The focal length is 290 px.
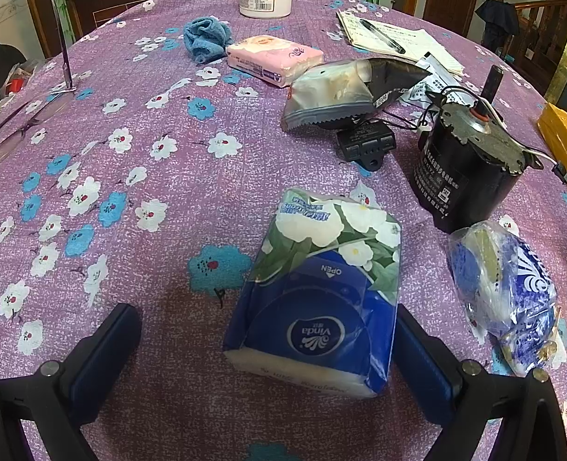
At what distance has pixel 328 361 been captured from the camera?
8.2 centimetres

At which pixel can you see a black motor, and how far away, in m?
(470, 169), 0.112 m

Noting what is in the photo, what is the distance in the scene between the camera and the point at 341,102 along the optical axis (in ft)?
0.460

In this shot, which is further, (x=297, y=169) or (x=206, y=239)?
(x=297, y=169)

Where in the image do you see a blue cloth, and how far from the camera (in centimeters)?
(205, 37), 22.7 centimeters

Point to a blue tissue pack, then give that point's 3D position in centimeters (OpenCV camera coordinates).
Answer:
[317,295], at (1.1, 2.2, 9.3)

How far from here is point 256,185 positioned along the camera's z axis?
15.3 centimetres

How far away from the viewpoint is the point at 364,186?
0.156 meters

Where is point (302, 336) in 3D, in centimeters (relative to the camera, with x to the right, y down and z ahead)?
(0.6, 3.3, 8.6)

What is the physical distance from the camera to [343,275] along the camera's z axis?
98 mm

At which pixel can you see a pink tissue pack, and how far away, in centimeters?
[273,55], 20.6 centimeters

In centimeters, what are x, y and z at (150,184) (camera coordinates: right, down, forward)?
(-7.5, -2.6, 14.9)

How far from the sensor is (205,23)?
0.704 ft

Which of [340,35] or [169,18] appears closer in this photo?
[340,35]

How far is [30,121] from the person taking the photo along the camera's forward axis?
18.9cm

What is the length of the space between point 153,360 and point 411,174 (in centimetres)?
16.8

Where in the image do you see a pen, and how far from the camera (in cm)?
(390, 40), 31.7 cm

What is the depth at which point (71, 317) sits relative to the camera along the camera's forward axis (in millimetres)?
102

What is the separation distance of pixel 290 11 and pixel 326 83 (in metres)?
0.364

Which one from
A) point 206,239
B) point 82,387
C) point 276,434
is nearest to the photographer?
point 82,387

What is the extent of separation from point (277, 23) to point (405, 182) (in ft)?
1.114

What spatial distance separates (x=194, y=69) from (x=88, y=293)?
22.7cm
